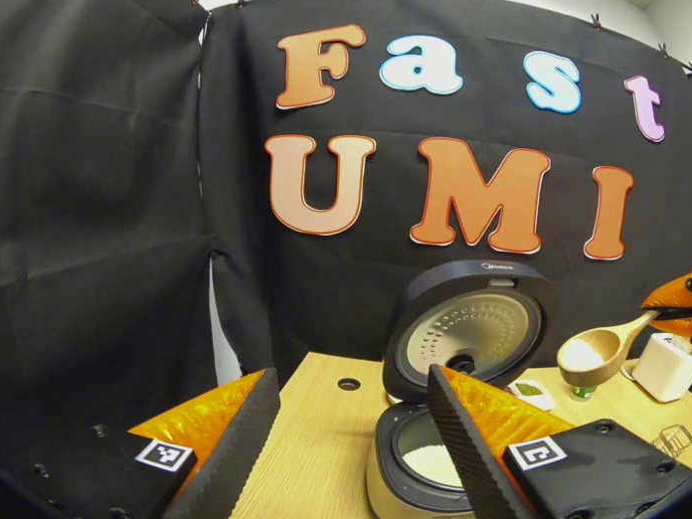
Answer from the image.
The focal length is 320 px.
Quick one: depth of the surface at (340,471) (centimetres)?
I'd say 43.1 centimetres.
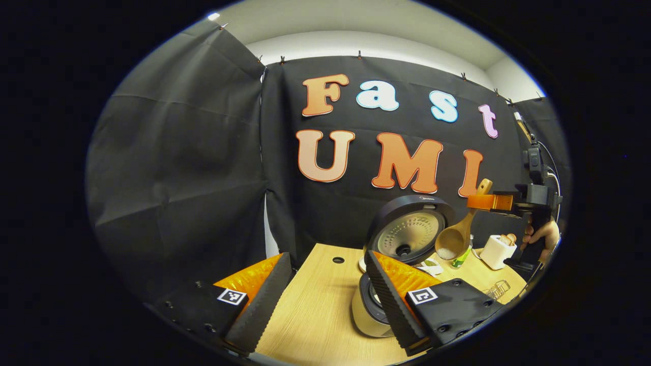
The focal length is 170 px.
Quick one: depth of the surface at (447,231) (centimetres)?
I'd say 26.1 centimetres.
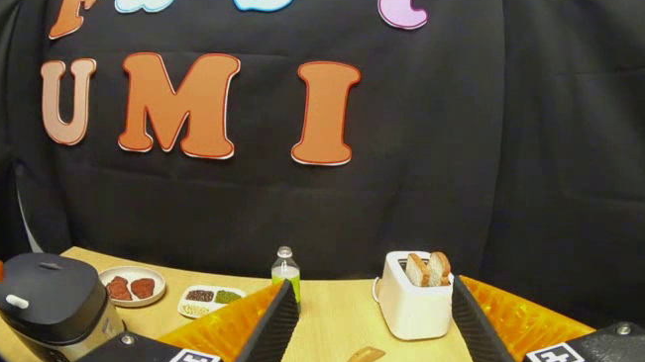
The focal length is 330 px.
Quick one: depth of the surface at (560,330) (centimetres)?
I'd say 7.8 centimetres.
